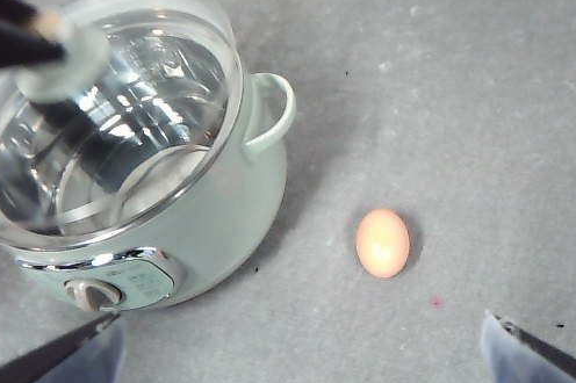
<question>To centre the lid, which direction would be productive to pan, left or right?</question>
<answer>left</answer>
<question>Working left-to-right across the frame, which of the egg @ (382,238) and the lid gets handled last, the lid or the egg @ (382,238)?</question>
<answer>the egg</answer>
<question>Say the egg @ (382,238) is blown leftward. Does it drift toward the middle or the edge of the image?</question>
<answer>the middle</answer>
